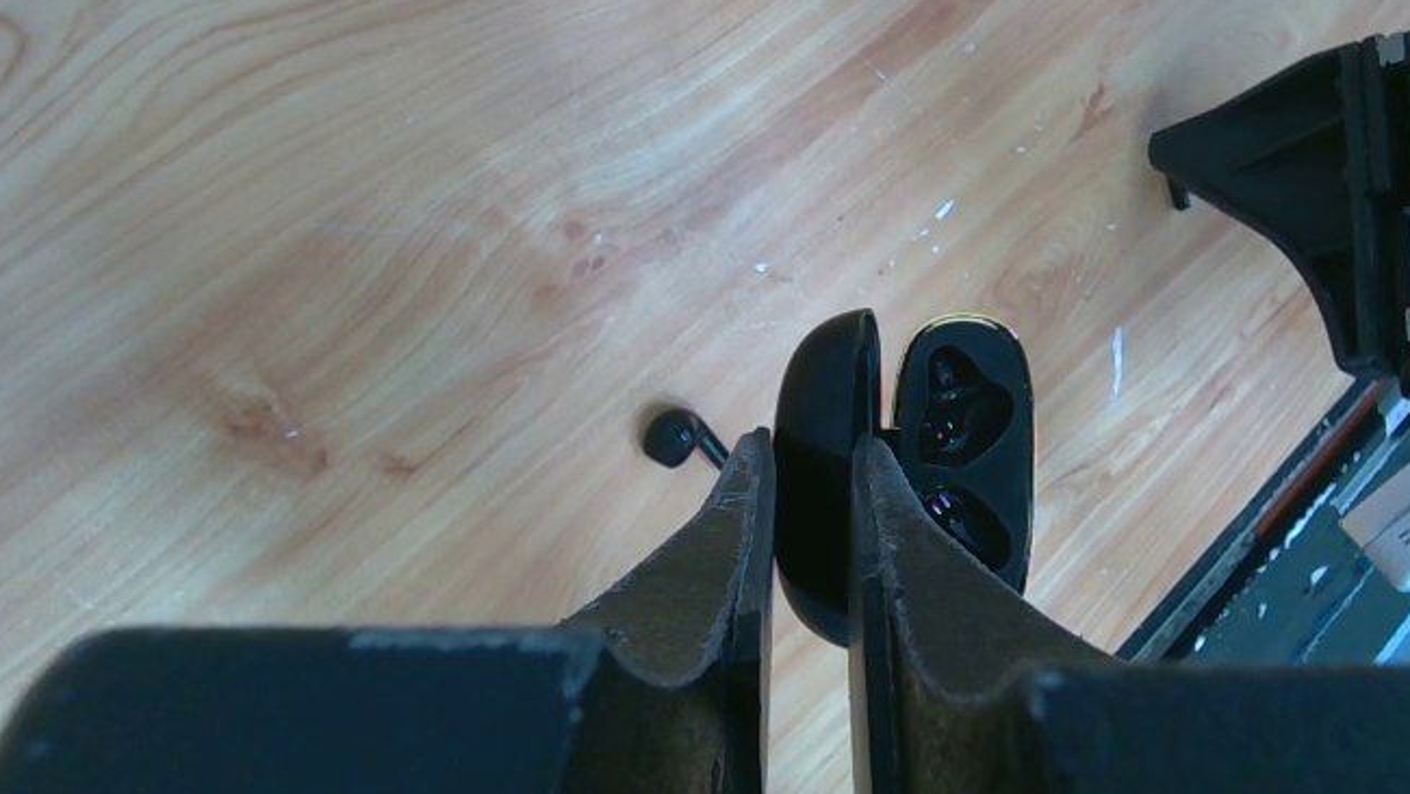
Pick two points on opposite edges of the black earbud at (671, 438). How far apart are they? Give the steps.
True span ≈ 2.3 cm
Edge pixels: (643, 438), (716, 438)
Apparent span = 716 - 643 = 73 px
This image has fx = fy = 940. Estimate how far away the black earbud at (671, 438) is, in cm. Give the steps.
Depth = focal length * true span / apparent span = 940 * 2.3 / 73 = 29.6 cm
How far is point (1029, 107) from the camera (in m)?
0.331
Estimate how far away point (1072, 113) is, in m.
0.341
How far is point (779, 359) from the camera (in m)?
0.299
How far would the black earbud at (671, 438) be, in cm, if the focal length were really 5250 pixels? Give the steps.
Depth = focal length * true span / apparent span = 5250 * 2.3 / 73 = 165.4 cm
